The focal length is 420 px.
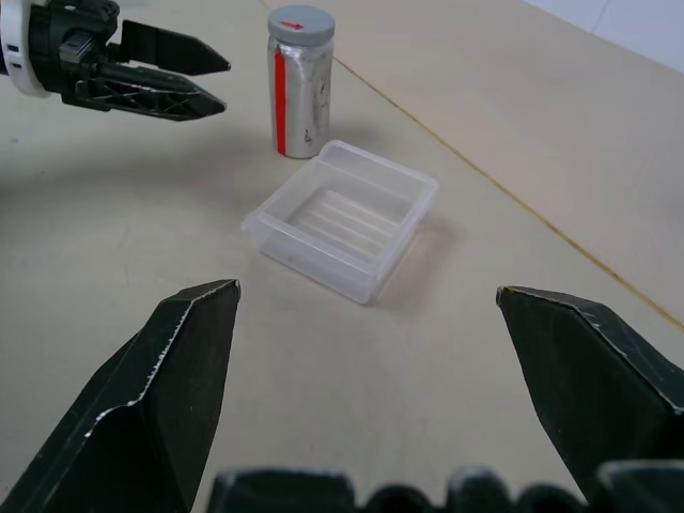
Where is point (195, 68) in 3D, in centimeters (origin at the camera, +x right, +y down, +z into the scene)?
(-11.2, -14.8, 33.5)

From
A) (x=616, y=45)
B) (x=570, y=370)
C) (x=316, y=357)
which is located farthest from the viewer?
(x=616, y=45)

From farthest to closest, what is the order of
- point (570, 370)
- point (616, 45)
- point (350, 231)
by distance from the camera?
1. point (616, 45)
2. point (350, 231)
3. point (570, 370)

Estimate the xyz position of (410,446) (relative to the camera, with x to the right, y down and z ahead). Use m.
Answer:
(0.038, 0.097, 0.212)

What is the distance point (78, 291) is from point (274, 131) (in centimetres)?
19.7

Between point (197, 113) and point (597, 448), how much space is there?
0.280 metres

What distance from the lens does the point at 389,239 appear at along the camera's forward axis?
0.279 meters

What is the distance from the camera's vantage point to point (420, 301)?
27.8cm

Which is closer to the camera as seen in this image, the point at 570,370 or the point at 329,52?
the point at 570,370

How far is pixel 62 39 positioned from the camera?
0.823 feet

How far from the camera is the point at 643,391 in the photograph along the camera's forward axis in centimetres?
6.1

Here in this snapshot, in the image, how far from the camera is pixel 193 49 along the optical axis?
325 millimetres

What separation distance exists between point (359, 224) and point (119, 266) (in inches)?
6.61

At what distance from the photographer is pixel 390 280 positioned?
28.9 cm

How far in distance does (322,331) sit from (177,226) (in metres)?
0.132

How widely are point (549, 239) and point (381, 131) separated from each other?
0.590ft

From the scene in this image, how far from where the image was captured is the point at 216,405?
0.282ft

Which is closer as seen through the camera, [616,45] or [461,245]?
[461,245]

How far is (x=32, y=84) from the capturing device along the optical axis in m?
0.258

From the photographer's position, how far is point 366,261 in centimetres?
29.2

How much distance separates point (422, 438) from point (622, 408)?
166mm

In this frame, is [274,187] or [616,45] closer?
[274,187]

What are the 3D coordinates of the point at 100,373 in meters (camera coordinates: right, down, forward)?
(-0.035, 0.018, 0.063)
